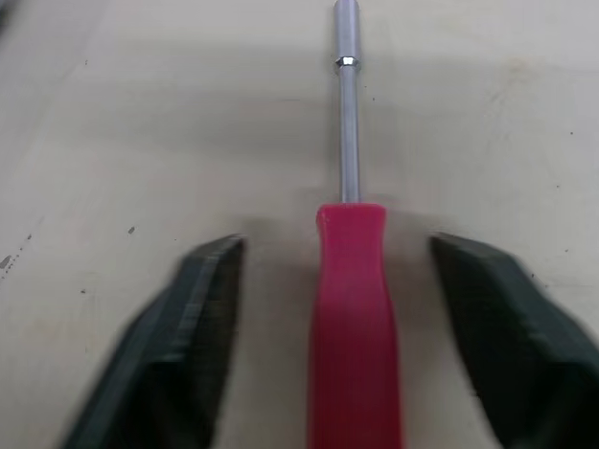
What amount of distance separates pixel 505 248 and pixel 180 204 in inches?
3.62

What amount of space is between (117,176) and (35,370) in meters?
0.057

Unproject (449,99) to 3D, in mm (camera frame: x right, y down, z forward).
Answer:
(48, -40, 118)

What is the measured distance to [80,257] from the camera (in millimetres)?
106

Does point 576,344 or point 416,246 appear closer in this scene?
point 576,344

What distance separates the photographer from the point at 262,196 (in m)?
0.109

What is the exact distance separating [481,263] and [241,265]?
0.058 metres

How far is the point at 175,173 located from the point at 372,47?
0.255ft

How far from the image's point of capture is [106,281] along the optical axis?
0.338 feet

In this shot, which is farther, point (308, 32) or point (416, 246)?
point (308, 32)

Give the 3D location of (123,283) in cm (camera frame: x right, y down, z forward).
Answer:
(-4.9, 1.6, 10.2)

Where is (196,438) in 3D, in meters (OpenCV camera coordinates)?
(-0.019, 0.039, 0.067)

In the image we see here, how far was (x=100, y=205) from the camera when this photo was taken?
4.42 inches

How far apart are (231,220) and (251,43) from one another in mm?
67

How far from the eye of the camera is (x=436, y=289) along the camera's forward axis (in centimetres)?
9.7

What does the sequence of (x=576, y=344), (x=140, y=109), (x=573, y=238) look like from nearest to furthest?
(x=576, y=344)
(x=573, y=238)
(x=140, y=109)

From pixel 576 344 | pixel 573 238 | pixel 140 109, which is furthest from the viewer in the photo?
pixel 140 109

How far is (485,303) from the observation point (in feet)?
0.239

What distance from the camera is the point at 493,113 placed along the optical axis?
11.5 cm

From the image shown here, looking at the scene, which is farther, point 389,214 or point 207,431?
point 389,214

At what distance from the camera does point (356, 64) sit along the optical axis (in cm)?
12.3

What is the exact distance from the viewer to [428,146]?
112mm

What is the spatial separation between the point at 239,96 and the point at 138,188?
0.044 metres
